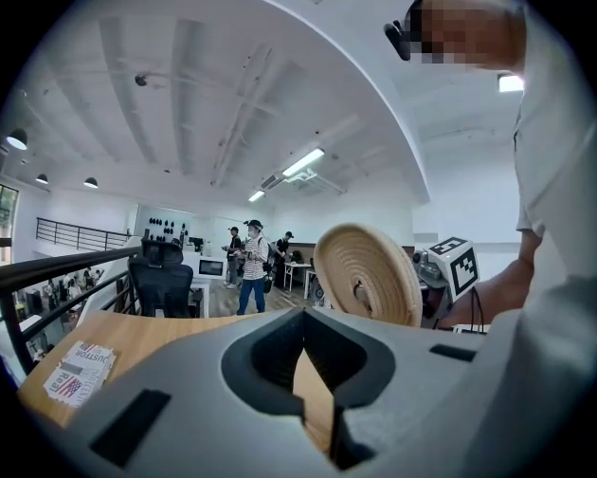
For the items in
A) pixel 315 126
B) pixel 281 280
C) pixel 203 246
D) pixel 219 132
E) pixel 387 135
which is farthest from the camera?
pixel 203 246

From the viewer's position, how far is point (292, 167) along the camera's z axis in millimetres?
2727

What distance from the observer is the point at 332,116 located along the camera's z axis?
6.281 ft

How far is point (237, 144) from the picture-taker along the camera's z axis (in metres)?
2.912

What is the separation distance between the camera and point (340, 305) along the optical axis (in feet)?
0.778

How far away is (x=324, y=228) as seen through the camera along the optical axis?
4.044 metres

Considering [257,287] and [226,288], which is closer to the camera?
[257,287]

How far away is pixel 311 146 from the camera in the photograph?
104.78 inches

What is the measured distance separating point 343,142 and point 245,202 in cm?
468.2

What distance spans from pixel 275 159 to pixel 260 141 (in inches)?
26.88

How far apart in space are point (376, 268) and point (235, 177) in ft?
18.010

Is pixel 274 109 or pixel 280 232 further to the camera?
pixel 280 232

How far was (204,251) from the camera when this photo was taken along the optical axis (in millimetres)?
5155

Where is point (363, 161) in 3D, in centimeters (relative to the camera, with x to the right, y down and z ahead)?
(141.9, -169.7, 274.9)

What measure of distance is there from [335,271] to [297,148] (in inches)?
132.95

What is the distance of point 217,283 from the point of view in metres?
3.684

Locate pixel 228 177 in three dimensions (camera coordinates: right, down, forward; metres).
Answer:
(-2.521, -2.212, 4.655)

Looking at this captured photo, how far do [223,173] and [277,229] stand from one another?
3.055 metres

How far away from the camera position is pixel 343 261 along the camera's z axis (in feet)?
0.666

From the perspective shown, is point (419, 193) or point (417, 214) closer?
point (419, 193)

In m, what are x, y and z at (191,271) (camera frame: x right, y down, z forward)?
(-0.787, 0.242, 0.904)

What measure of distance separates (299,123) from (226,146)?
1808 millimetres

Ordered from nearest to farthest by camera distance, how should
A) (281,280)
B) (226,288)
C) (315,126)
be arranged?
(315,126) → (226,288) → (281,280)
